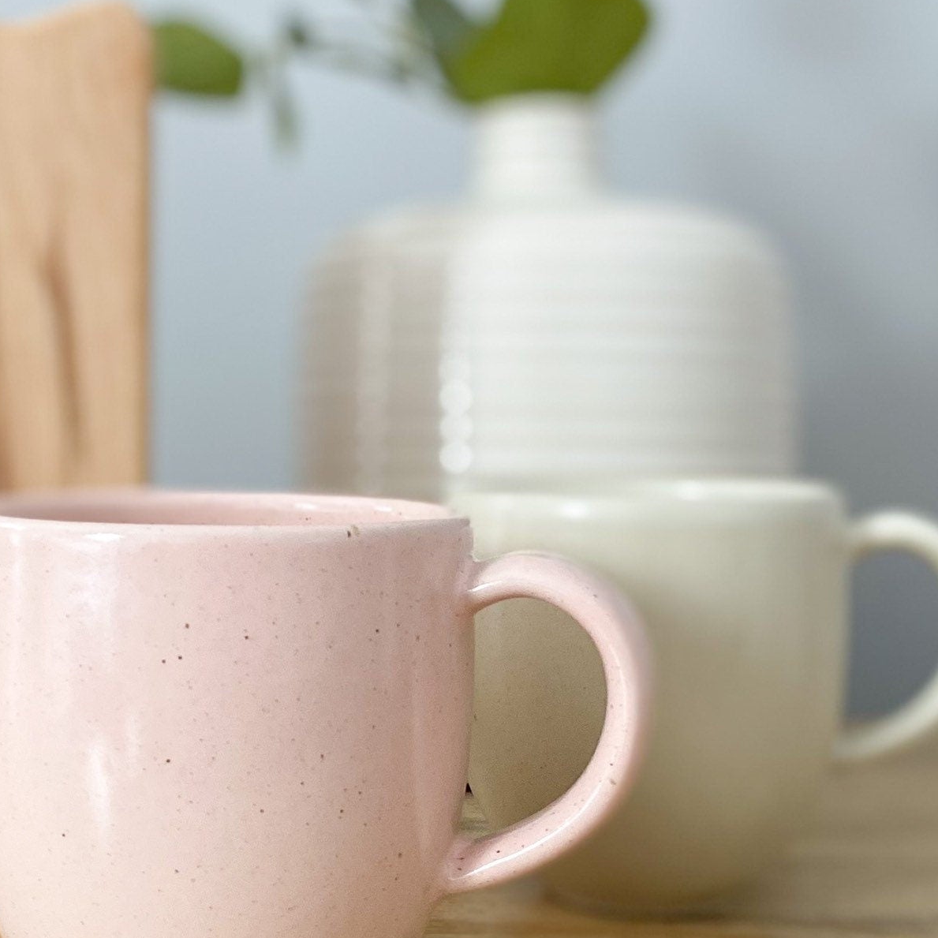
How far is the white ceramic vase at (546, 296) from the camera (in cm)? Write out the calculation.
Edge pixels: (305, 306), (789, 302)
True size ≈ 18.6 cm
Apparent size = √((789 − 305)² + (306 − 302)²) = 484 px
Focal length ≈ 1850 px
Distance from the camera = focal length × true size ÷ apparent size = 1850 × 18.6 ÷ 484 = 71.1 cm
